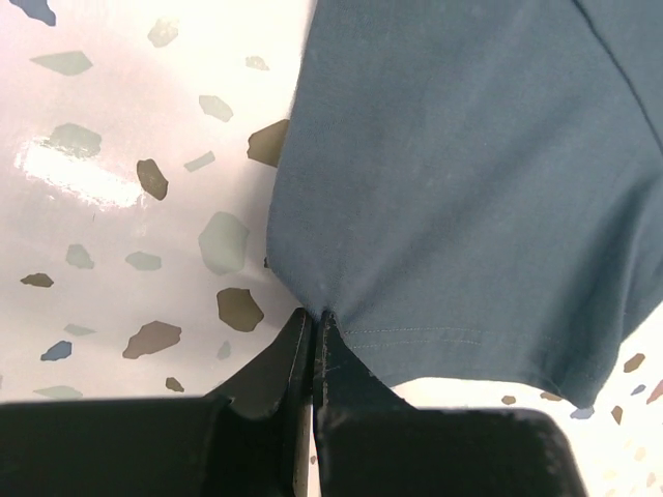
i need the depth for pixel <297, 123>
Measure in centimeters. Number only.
14.3
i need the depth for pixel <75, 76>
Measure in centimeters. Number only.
12.0
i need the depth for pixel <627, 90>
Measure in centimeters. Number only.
17.6
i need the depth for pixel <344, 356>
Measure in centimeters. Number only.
9.8
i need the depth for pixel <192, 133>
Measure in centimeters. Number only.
13.4
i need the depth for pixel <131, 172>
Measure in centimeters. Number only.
13.2
